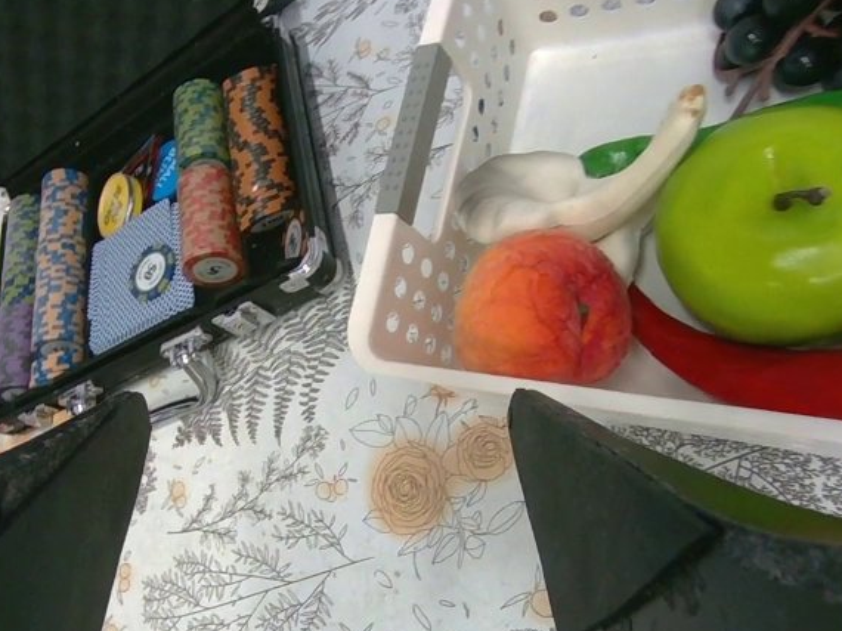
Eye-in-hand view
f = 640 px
From fingertips to the wrinkled red-orange toy fruit near column 544, row 331, what's the distance (cm)? A rough figure will do.
Answer:
10
From fingertips to the round green fruit near column 801, row 206, what's the distance (cm)? A rough figure will do.
Answer:
16
